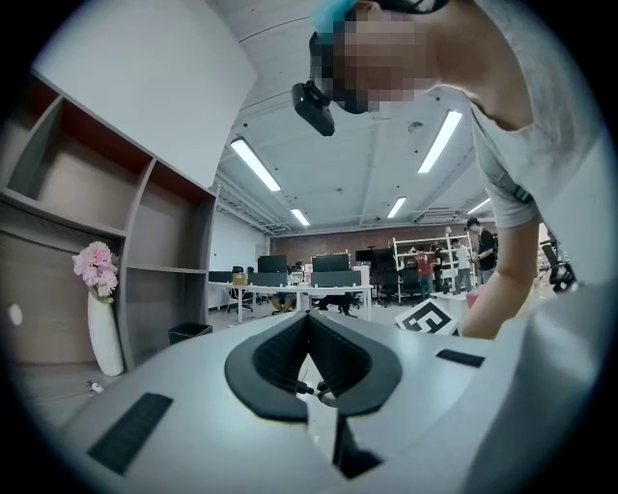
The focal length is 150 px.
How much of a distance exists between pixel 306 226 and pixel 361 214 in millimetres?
1794

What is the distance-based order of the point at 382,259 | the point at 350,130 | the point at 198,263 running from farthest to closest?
the point at 382,259 → the point at 350,130 → the point at 198,263

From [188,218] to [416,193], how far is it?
14.848 feet

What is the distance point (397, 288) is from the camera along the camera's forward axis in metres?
3.91

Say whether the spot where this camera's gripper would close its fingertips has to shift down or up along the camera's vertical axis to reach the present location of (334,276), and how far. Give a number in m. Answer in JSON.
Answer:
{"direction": "down", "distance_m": 0.451}

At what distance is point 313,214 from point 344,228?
110.9 cm

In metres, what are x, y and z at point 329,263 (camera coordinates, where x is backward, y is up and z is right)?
(-2.421, -0.314, 0.372)

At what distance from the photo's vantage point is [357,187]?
10.331 feet

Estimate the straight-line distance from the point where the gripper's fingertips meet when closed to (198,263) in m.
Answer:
0.51

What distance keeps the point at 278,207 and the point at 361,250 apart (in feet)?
9.55

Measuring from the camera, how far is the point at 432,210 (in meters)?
3.81

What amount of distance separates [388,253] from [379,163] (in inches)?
117.99

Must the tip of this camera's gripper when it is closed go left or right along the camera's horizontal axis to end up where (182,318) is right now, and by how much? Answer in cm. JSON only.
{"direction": "left", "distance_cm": 46.7}

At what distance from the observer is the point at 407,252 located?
4291mm

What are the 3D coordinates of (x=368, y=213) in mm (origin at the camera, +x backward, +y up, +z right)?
(-4276, 985, 1883)

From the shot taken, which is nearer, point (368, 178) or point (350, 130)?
point (350, 130)

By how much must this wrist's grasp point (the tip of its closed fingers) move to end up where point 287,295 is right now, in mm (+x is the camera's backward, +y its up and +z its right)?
(-2814, -999, -433)

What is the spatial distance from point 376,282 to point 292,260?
9.135 feet

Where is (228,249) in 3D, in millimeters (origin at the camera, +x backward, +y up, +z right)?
(-3799, -115, -2226)

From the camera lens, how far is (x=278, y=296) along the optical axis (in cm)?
288.9

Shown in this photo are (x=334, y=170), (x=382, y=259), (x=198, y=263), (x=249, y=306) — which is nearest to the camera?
(x=198, y=263)

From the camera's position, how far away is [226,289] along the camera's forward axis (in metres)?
3.39

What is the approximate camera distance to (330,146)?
6.721 feet

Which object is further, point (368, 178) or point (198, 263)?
point (368, 178)

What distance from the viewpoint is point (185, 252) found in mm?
460

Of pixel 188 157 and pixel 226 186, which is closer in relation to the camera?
pixel 188 157

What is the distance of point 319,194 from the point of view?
344.8 cm
